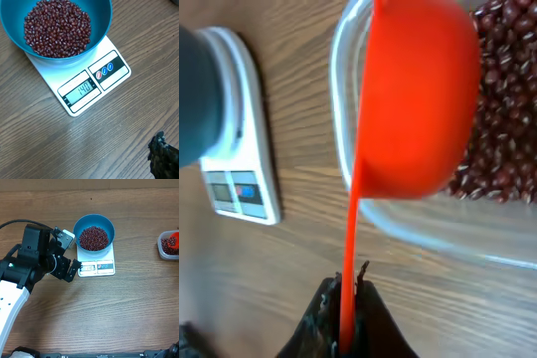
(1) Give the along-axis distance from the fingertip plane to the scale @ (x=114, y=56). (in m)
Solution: 0.244
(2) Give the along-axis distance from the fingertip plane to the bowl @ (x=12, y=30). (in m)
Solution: 0.190
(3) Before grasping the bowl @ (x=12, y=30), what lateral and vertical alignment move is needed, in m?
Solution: 0.095 to the left / 0.046 up
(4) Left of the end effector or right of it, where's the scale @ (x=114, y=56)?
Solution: right
